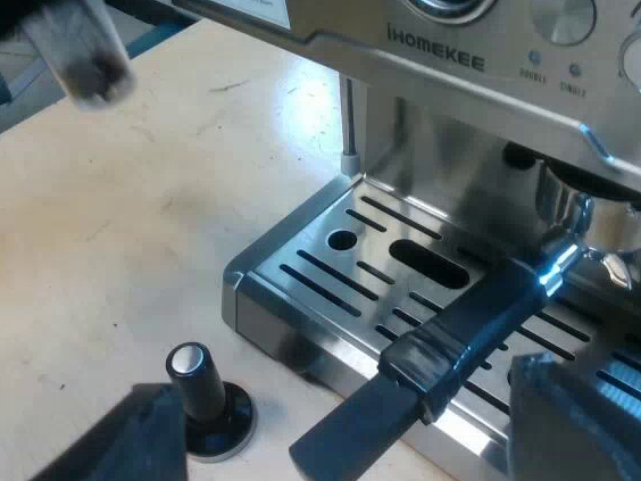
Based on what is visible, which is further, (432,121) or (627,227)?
(432,121)

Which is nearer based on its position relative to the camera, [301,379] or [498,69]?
[498,69]

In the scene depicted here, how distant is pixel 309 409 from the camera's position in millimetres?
428

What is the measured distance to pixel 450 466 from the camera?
1.203 ft

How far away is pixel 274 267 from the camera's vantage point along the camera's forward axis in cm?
43.9

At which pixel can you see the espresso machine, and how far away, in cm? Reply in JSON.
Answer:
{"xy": [438, 47], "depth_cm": 22.6}

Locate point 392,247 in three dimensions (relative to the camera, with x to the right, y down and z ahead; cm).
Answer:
(4.6, 0.4, 44.1)

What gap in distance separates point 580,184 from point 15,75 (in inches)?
90.45

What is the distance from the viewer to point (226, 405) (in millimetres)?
410

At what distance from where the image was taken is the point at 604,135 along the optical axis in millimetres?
201

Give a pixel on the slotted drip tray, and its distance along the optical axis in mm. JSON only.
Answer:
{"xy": [347, 263], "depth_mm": 435}

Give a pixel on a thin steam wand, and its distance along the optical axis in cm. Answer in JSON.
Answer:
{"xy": [349, 126], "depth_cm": 43.7}

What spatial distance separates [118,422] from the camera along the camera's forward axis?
95 mm

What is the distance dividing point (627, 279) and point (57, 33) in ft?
0.99

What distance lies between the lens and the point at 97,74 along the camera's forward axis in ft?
1.28

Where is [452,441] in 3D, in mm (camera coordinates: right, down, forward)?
(68, 103, 352)

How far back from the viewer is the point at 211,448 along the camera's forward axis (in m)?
0.41

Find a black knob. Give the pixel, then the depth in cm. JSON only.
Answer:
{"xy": [205, 405], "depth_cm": 39.3}

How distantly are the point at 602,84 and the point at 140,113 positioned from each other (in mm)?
558

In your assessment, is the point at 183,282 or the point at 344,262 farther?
the point at 183,282

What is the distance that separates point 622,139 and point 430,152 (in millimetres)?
234
